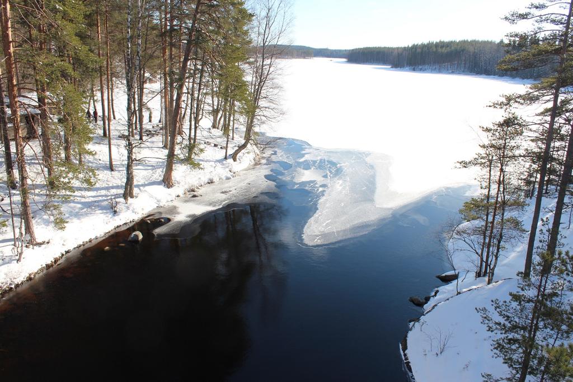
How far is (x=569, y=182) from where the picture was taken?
9.23m

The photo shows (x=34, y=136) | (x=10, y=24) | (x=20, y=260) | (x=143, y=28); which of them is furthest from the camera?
(x=143, y=28)

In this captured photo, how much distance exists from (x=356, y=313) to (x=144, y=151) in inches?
693

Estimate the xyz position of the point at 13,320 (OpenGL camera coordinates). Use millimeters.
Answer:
(-8123, -3866, -10508)

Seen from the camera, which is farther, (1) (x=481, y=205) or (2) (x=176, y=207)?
(2) (x=176, y=207)

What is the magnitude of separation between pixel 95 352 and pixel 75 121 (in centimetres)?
684

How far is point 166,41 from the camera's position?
1669cm

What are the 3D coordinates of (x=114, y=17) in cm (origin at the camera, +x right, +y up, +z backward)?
(-916, 926, -1878)

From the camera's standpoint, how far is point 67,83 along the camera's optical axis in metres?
13.2

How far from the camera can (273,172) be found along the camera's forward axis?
27.9m

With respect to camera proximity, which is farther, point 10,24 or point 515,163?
point 515,163

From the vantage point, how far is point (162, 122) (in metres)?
31.2

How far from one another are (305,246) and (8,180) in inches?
436

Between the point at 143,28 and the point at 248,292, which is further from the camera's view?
the point at 143,28

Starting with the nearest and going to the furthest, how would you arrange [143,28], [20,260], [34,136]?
[20,260], [34,136], [143,28]

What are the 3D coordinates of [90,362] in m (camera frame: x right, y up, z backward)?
(-5.16, -4.52, -9.28)

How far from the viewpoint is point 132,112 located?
16.2 meters

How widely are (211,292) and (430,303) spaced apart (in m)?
7.69

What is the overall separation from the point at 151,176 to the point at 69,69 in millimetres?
8697

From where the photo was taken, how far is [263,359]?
381 inches

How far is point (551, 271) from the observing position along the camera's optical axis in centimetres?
625

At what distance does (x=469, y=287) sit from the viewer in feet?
42.1

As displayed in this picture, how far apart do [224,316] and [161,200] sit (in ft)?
34.0
